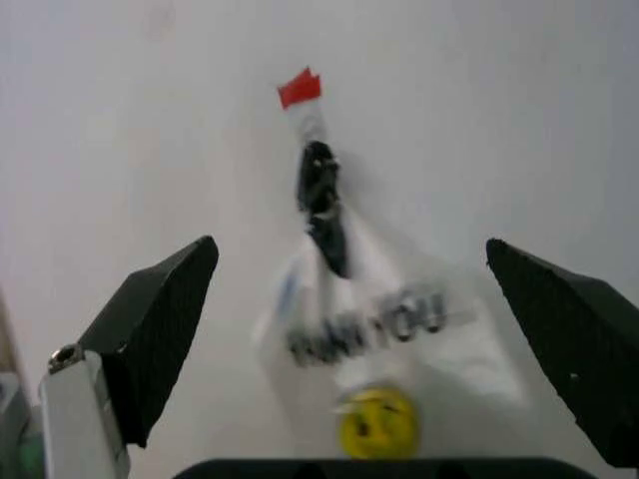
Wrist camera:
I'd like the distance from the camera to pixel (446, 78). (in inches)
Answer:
About 14.5 in
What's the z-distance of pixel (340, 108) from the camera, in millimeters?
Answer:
About 413 mm
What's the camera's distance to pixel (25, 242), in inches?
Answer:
About 26.2 in
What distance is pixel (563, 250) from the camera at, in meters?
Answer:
About 0.343 m
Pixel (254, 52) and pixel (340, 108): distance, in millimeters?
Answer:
About 141 mm
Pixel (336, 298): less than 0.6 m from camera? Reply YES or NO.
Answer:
YES
